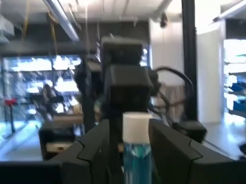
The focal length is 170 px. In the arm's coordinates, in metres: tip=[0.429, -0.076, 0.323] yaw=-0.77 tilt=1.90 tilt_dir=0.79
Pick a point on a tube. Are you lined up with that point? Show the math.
Tube: at (135, 143)
Going straight down, the gripper lands at: (131, 146)
Error right in the image ≈ 0.003 m
Error up in the image ≈ 0.004 m
Image right, in the arm's axes = (cos(yaw), sin(yaw)) = (cos(-0.77), sin(-0.77)) = (0.718, -0.696)
Image up, in the arm's axes = (-sin(yaw), cos(yaw)) = (0.696, 0.718)
Move = error right × image right + error up × image up = 0.003 × (0.718, -0.696) + 0.004 × (0.696, 0.718) = (0.005, 0.001) m
Target = tip + move = (0.429, -0.076) + (0.005, 0.001) = (0.434, -0.075) m
Distance to move = √(0.005² + 0.001²) = 0.005 m
Lined up (within 0.02 m)? 0.005 < 0.02, so yes
